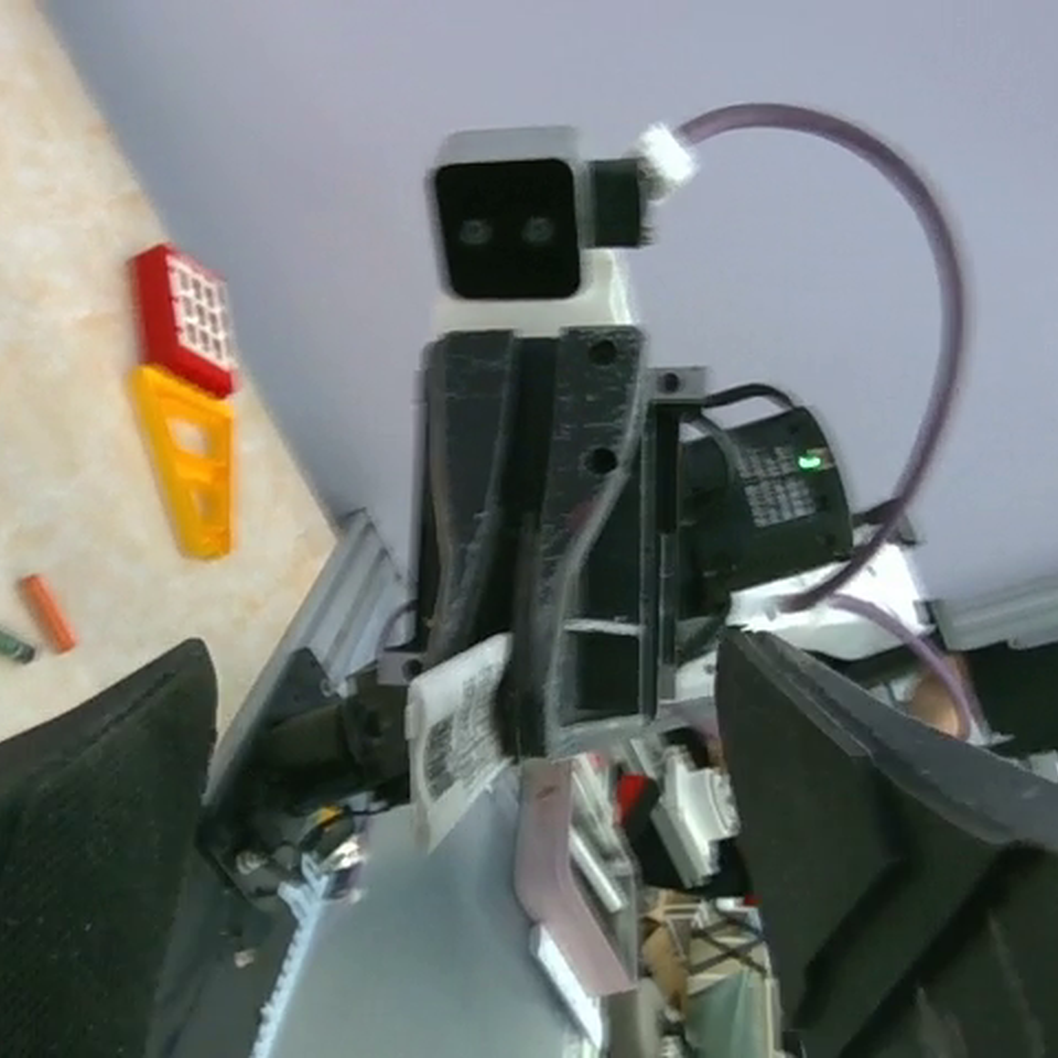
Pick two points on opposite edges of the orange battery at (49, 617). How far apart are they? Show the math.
True size ≈ 4.3 cm
Endpoints: (29, 576), (67, 651)
Size in pixels = √((67 - 29)² + (651 - 576)²) = 84 px
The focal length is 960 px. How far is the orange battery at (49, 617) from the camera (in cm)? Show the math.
Distance = focal length · true size / size in pixels = 960 · 4.3 / 84 = 49.1 cm
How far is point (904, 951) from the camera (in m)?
0.084
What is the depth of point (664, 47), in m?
0.683
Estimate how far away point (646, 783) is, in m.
1.343
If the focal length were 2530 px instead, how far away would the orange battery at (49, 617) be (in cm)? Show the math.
Distance = focal length · true size / size in pixels = 2530 · 4.3 / 84 = 129.5 cm
